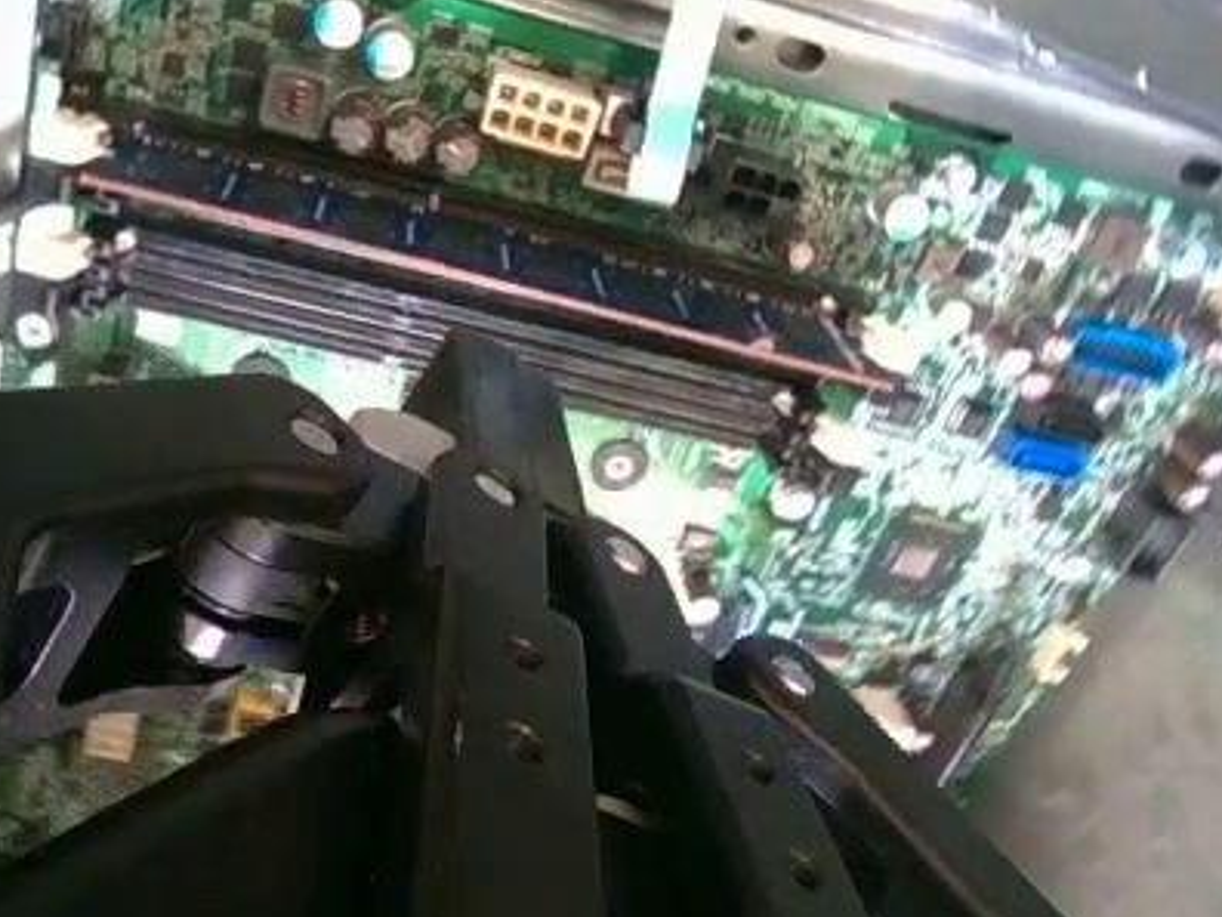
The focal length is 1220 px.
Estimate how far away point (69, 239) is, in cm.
21.0
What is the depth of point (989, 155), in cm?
22.1
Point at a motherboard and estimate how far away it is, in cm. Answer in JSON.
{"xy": [853, 501], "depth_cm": 25.8}
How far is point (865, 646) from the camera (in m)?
0.277
